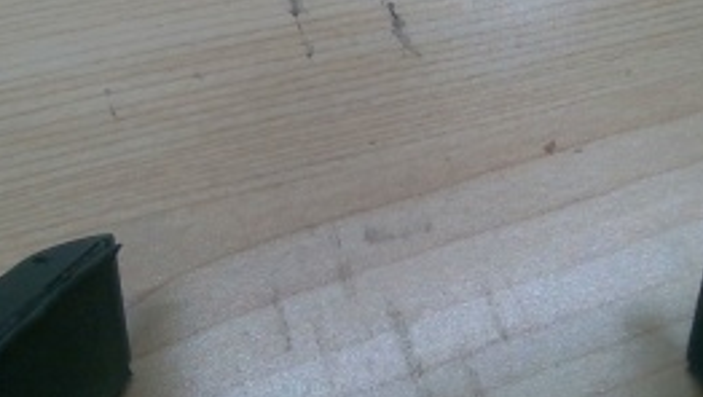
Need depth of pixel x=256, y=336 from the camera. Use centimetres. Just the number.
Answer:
9.9
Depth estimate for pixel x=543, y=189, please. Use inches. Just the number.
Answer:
4.4
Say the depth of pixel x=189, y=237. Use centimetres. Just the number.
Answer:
10.8
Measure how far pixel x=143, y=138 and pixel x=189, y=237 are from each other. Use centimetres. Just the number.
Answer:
2.5
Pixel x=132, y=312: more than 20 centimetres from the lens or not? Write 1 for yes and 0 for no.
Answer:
0
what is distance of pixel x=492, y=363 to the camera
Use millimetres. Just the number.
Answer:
97
